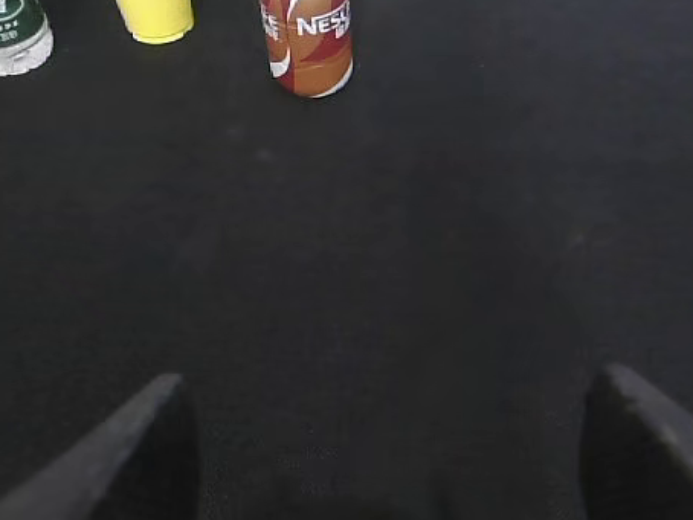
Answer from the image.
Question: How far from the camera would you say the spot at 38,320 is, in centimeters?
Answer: 40.2

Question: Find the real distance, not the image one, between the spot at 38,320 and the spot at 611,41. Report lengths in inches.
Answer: 16.1

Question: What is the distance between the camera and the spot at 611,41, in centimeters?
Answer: 52.1

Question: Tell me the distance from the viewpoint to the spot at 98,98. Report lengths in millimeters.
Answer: 508

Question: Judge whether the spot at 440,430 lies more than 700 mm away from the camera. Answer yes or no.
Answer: No.

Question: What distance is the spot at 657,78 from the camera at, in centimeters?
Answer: 49.6

